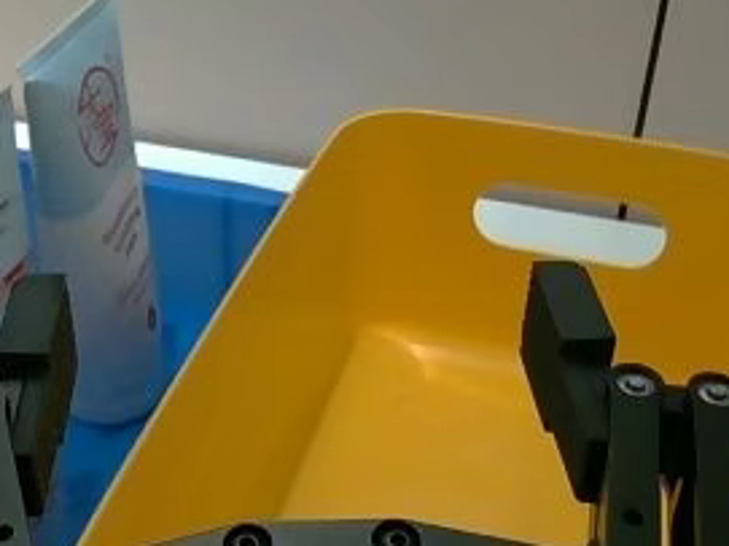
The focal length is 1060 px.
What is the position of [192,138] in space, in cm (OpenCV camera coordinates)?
(-11.2, -8.7, 67.7)

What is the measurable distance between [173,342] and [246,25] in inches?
8.48

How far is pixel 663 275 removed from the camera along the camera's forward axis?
44.8 cm

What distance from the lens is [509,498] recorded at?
1.450 feet

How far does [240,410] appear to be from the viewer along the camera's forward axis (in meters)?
0.359

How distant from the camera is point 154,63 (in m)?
0.649

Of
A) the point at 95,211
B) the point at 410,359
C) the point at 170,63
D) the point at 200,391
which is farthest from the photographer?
the point at 170,63

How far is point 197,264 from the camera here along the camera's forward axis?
0.511 meters

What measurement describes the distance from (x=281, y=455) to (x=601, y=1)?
1.006 feet

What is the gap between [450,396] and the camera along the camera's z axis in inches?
19.24

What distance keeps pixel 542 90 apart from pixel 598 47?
0.040 m

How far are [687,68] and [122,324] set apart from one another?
1.106ft

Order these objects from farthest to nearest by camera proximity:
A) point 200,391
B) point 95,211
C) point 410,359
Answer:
point 410,359, point 95,211, point 200,391

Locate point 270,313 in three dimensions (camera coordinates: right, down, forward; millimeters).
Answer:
(-34, 14, 380)

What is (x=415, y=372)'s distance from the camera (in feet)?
1.641

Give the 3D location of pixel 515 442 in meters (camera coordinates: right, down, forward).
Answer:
(0.063, 0.072, 0.467)

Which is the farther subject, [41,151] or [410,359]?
[410,359]

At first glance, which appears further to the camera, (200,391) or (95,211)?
(95,211)

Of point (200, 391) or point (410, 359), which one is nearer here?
point (200, 391)

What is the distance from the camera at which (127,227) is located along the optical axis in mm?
406

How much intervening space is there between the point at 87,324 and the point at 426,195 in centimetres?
15.9

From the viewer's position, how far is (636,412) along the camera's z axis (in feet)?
0.521

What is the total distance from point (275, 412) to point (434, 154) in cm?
13.6
